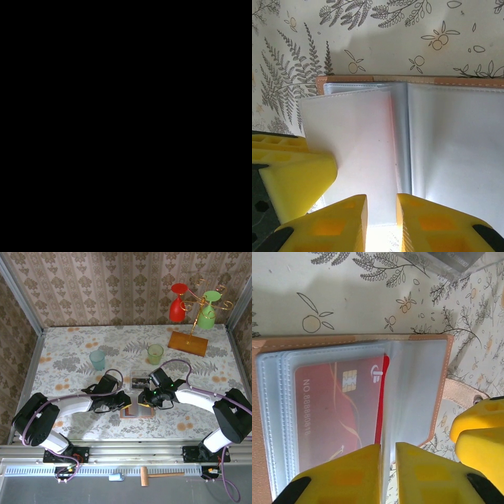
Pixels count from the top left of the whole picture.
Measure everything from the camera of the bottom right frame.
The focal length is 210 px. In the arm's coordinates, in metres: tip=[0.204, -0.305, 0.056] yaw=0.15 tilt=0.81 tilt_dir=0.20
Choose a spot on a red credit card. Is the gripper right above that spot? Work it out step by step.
Red credit card: pixel (336, 409)
Spot straight below the gripper: (350, 427)
Offset right in the picture ≈ -0.007 m
Offset up in the picture ≈ 0.015 m
Picture right, in the arm's axes = (cos(yaw), sin(yaw)) = (cos(0.15), sin(0.15)) = (0.989, 0.149)
Picture up, in the arm's axes = (-sin(yaw), cos(yaw)) = (-0.149, 0.989)
Move = offset right × picture right + offset up × picture up = -0.007 × (0.989, 0.149) + 0.015 × (-0.149, 0.989) = (-0.009, 0.014) m
New position = tip + move = (0.204, -0.305) + (-0.009, 0.014) = (0.195, -0.291) m
Length of the move = √((-0.009)² + 0.014²) = 0.017 m
Lined up (within 0.02 m)? 0.017 < 0.02, so yes
